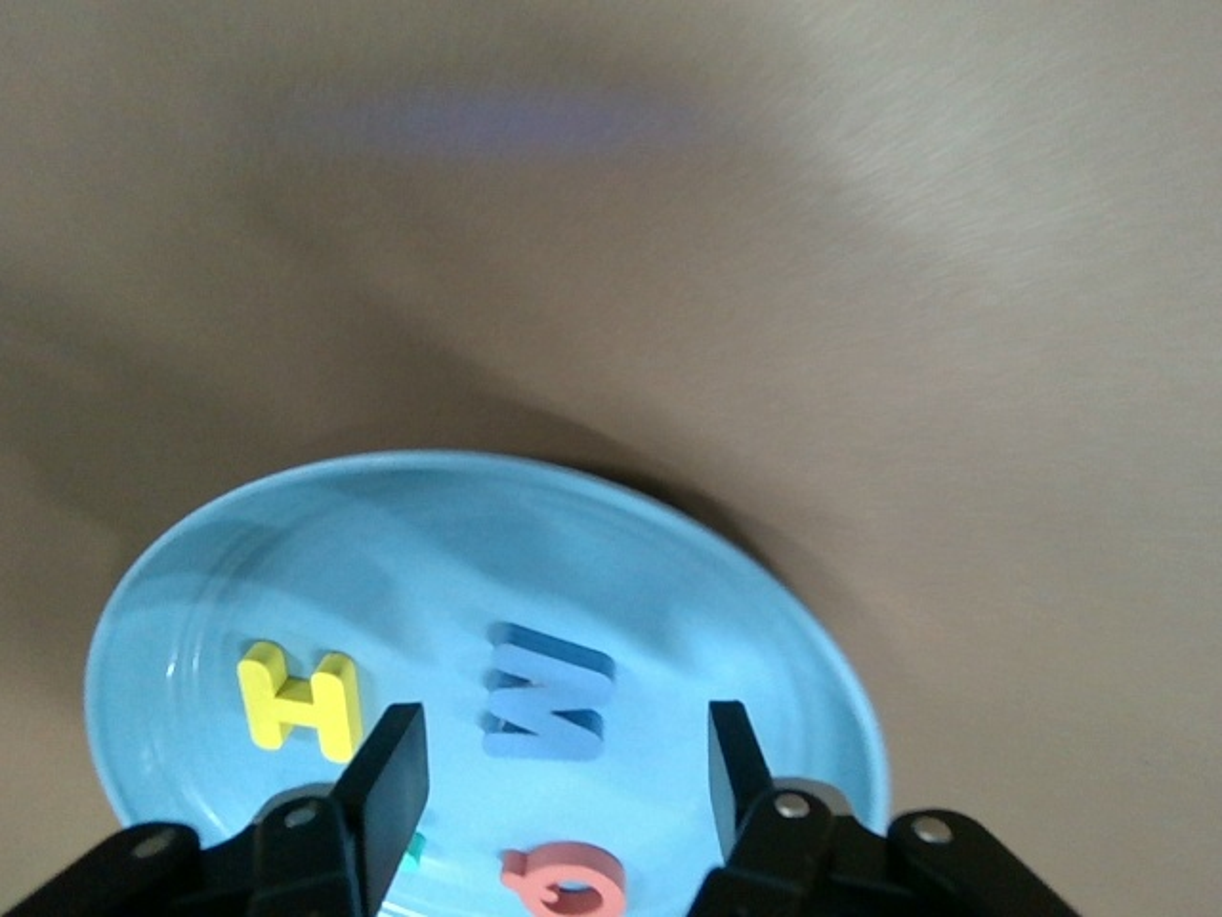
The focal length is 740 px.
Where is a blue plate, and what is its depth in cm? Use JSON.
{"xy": [392, 558], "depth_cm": 17.7}
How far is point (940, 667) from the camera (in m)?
0.179
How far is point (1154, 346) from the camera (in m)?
0.142
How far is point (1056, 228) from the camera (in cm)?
13.5
